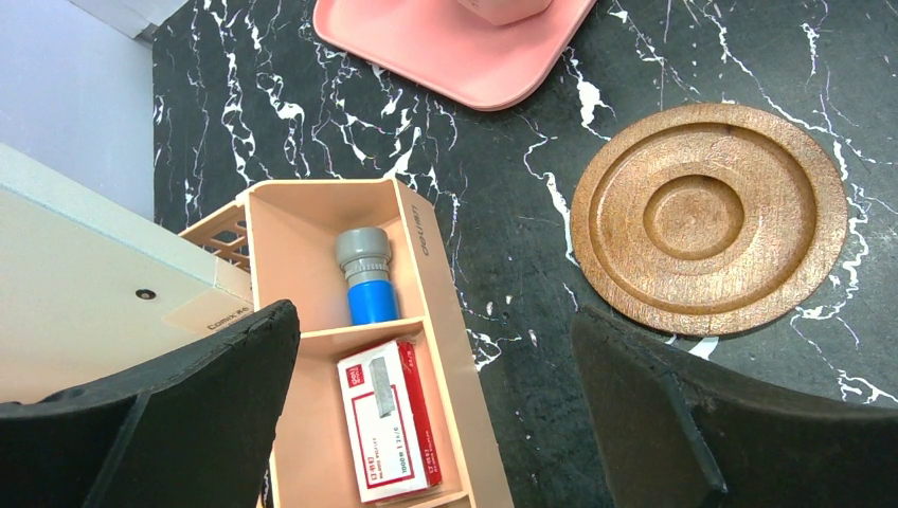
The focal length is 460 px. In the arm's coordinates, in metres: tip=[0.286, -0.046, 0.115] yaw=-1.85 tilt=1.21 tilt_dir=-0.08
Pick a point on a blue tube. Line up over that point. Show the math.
Blue tube: pixel (369, 295)
Where the gripper would land: (525, 342)
Offset right in the image ≈ -0.081 m
Offset up in the image ≈ 0.027 m
Image right, in the arm's axes = (cos(yaw), sin(yaw)) = (cos(-1.85), sin(-1.85)) = (-0.276, -0.961)
Image up, in the arm's axes = (-sin(yaw), cos(yaw)) = (0.961, -0.276)
Move = offset right × image right + offset up × image up = -0.081 × (-0.276, -0.961) + 0.027 × (0.961, -0.276) = (0.048, 0.070) m
Goal = tip + move = (0.286, -0.046) + (0.048, 0.070) = (0.334, 0.024) m
Distance to move = √(0.048² + 0.070²) = 0.085 m
Lined up before moving (within 0.02 m)? 0.085 ≥ 0.02, so no
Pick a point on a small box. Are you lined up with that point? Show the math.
Small box: pixel (391, 438)
Where the gripper would land: (525, 342)
Offset right in the image ≈ -0.054 m
Offset up in the image ≈ -0.046 m
Image right, in the arm's axes = (cos(yaw), sin(yaw)) = (cos(-1.85), sin(-1.85)) = (-0.276, -0.961)
Image up, in the arm's axes = (-sin(yaw), cos(yaw)) = (0.961, -0.276)
Move = offset right × image right + offset up × image up = -0.054 × (-0.276, -0.961) + (-0.046) × (0.961, -0.276) = (-0.029, 0.065) m
Goal = tip + move = (0.286, -0.046) + (-0.029, 0.065) = (0.257, 0.019) m
Distance to move = √((-0.029)² + 0.065²) = 0.071 m
Lined up (within 0.02 m)? 0.071 ≥ 0.02, so no
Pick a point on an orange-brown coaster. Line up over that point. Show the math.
Orange-brown coaster: pixel (708, 211)
Where the gripper would land: (525, 342)
Offset right in the image ≈ 0.091 m
Offset up in the image ≈ 0.054 m
Image right, in the arm's axes = (cos(yaw), sin(yaw)) = (cos(-1.85), sin(-1.85)) = (-0.276, -0.961)
Image up, in the arm's axes = (-sin(yaw), cos(yaw)) = (0.961, -0.276)
Move = offset right × image right + offset up × image up = 0.091 × (-0.276, -0.961) + 0.054 × (0.961, -0.276) = (0.027, -0.102) m
Goal = tip + move = (0.286, -0.046) + (0.027, -0.102) = (0.313, -0.148) m
Distance to move = √(0.027² + (-0.102)²) = 0.106 m
Lined up before moving (within 0.02 m)? 0.106 ≥ 0.02, so no
